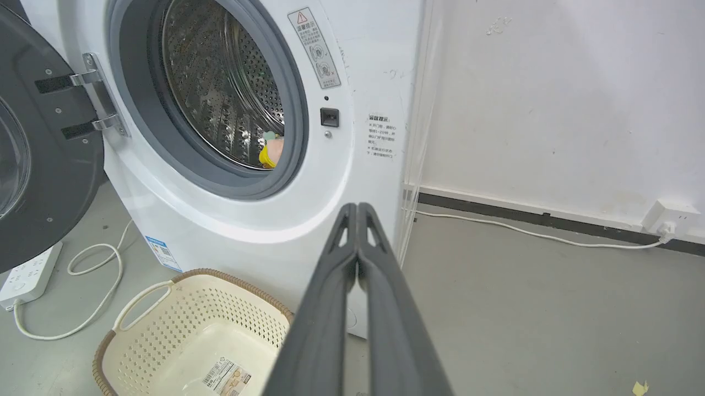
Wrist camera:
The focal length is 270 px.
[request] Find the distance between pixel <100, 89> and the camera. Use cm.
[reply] 43.5
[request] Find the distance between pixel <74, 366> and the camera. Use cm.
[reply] 54.1
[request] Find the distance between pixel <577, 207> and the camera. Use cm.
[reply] 78.3
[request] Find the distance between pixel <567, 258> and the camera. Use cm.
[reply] 74.4
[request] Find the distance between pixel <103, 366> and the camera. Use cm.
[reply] 41.0
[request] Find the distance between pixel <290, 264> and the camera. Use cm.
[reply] 49.3
